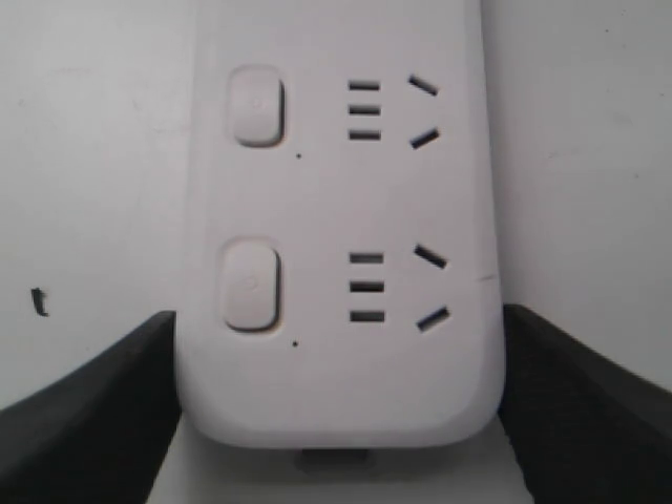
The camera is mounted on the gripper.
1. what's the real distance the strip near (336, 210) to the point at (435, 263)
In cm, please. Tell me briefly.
Looks like 2.3 cm.
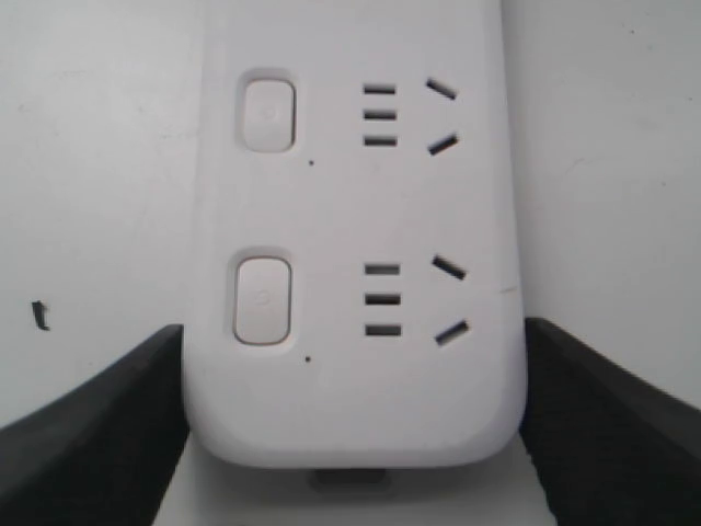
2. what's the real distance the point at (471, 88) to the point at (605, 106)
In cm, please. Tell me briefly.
Looks like 6.1 cm.
